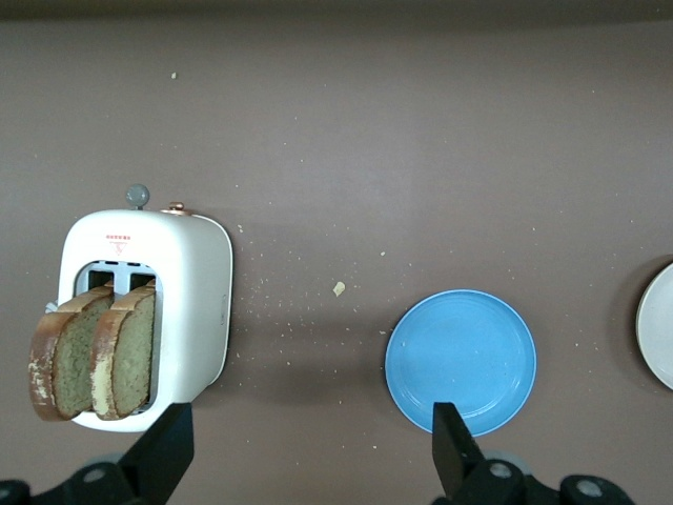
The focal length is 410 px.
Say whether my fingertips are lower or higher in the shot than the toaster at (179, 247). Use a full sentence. In the shot, the fingertips appear lower than the toaster at (179, 247).
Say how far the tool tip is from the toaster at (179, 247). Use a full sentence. Measured from the fingertips, the toaster at (179, 247) is 281 millimetres away.
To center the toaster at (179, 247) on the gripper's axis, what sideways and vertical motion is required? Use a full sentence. To center the toaster at (179, 247) on the tool axis, the gripper moves 146 millimetres left and 51 millimetres up.
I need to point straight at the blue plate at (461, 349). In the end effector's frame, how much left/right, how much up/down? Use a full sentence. The alignment correction needed for the blue plate at (461, 349) in the gripper frame is 172 millimetres right and 95 millimetres down.
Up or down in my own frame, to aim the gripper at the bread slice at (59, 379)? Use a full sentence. To aim directly at the bread slice at (59, 379), the end effector must shift, in its own frame, down.
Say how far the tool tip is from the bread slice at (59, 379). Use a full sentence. Measured from the fingertips, the bread slice at (59, 379) is 281 millimetres away.
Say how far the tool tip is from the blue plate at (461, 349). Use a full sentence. Measured from the fingertips, the blue plate at (461, 349) is 424 millimetres away.
